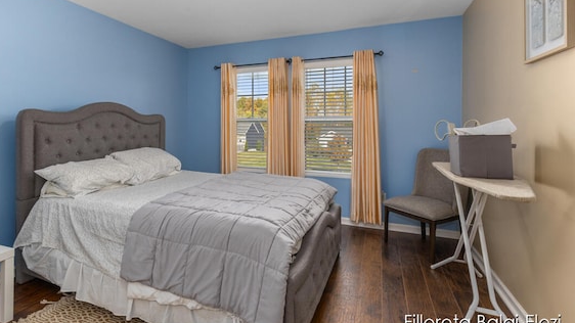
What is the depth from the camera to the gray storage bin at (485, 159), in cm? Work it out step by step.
Opposite edges: (449, 156), (512, 156)
Physical span across the view ≈ 37.2 cm
Apparent span = 512 − 449 = 63 px
Focal length ≈ 310 px
Depth = focal length × physical span / apparent span = 310 × 37.2 / 63 = 183.0 cm
